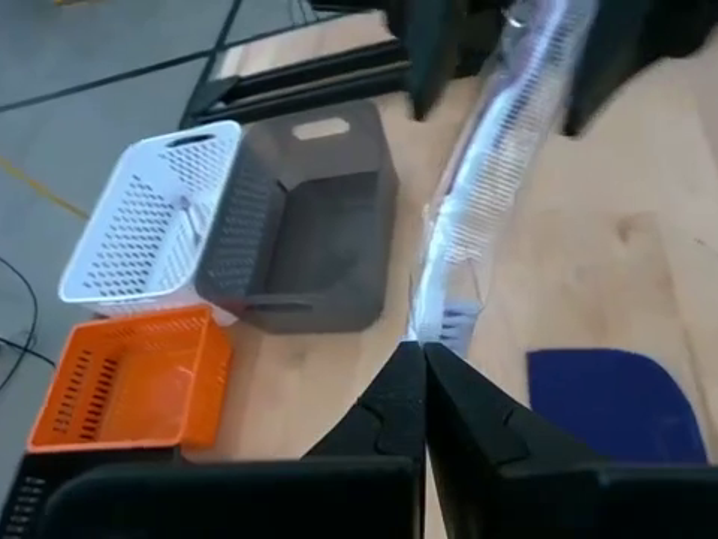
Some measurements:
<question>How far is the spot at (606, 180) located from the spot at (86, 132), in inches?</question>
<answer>about 111 in</answer>
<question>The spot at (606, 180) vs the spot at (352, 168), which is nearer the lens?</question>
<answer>the spot at (606, 180)</answer>
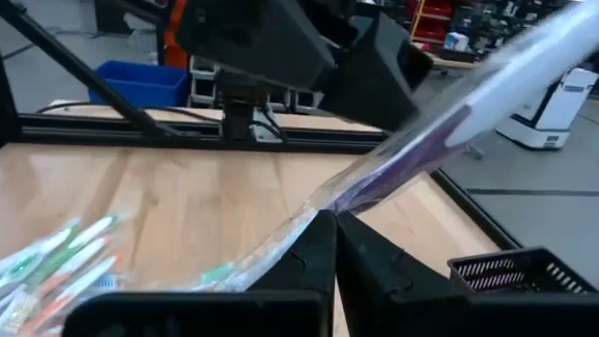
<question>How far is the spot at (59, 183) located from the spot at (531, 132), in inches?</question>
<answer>about 144 in</answer>
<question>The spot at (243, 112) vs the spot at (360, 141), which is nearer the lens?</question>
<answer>the spot at (243, 112)</answer>
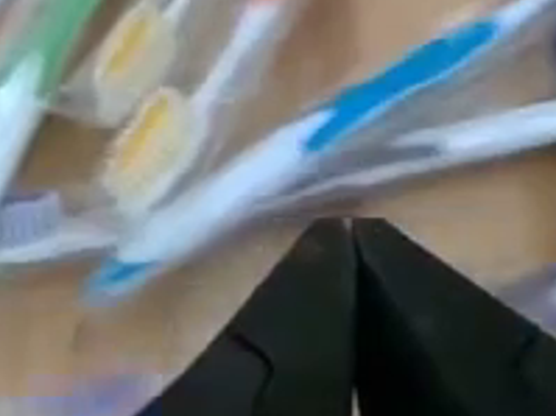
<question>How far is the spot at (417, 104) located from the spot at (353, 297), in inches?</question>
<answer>about 6 in</answer>
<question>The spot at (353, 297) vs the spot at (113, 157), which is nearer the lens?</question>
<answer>the spot at (353, 297)</answer>
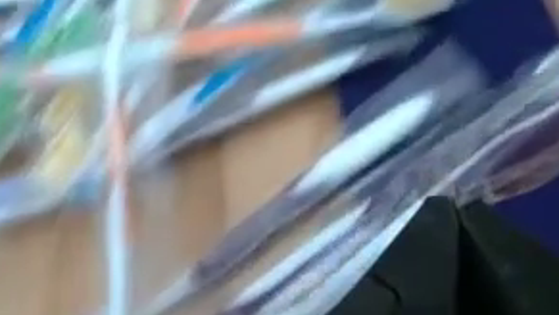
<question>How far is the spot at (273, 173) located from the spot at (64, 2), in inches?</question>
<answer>about 6 in</answer>
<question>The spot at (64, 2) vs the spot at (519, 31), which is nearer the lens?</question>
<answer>the spot at (519, 31)</answer>
